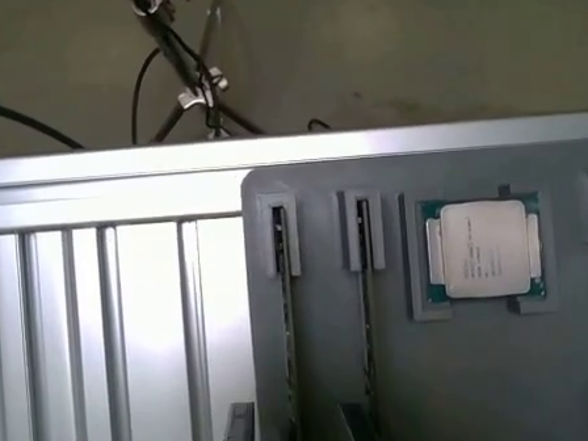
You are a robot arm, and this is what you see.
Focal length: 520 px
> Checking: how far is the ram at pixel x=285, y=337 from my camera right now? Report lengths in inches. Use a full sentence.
Seen from the camera, the ram at pixel x=285, y=337 lies at a depth of 9.4 in.
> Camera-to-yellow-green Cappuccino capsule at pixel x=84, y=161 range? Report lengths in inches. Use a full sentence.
No yellow-green Cappuccino capsule in view, so I can't say.
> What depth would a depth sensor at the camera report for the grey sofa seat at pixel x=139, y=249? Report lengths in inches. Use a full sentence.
I'd need a view that shows the grey sofa seat, and this one doesn't.
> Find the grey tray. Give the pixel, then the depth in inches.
x=494, y=418, 9.7 in
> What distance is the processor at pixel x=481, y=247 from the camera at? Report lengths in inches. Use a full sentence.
The camera is separated from the processor at pixel x=481, y=247 by 9.2 in.
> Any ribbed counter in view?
yes
